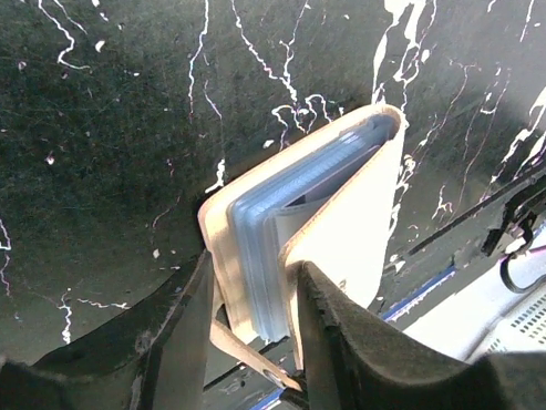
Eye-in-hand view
- Of the spot at (525, 86) and the spot at (141, 9), which lies nearer to the camera?
- the spot at (141, 9)
- For the spot at (364, 276) and the spot at (420, 186), whose distance to the camera is larger?
- the spot at (420, 186)
- Find the real distance, not the image one, between the spot at (64, 327) and the spot at (141, 9). Use millimeters.
- 100 millimetres
- which one is more distant the spot at (64, 327) or the spot at (28, 147)
- the spot at (64, 327)
- From the camera's point of view, is the spot at (434, 41) more than 100 millimetres away?
- yes
